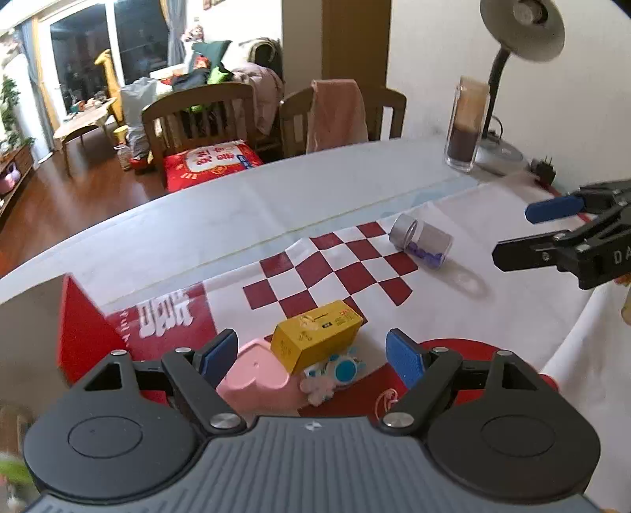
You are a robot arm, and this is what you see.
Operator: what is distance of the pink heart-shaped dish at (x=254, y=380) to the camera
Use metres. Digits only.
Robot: 0.213
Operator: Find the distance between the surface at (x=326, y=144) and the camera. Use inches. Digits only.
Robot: 34.9
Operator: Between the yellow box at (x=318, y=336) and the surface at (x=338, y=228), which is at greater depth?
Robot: surface at (x=338, y=228)
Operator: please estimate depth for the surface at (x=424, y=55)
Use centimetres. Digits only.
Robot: 76.0
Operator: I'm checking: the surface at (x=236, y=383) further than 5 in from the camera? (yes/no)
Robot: yes
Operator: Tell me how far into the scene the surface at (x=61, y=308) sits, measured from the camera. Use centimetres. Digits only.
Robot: 15.1
